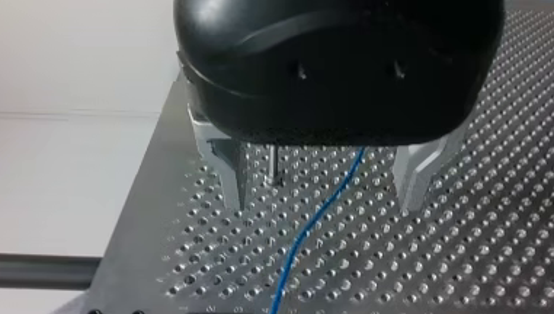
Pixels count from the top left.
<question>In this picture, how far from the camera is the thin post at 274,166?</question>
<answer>Roughly 0.42 m</answer>
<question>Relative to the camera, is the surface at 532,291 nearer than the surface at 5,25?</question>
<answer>Yep</answer>
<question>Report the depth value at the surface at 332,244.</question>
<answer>Roughly 0.37 m</answer>
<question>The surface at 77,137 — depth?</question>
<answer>Roughly 1.59 m</answer>
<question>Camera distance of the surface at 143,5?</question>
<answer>Roughly 1.39 m</answer>
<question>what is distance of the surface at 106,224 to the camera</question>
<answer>Roughly 1.30 m</answer>
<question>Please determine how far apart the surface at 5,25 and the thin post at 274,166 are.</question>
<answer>Roughly 1.40 m</answer>
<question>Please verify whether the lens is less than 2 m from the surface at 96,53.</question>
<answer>Yep</answer>
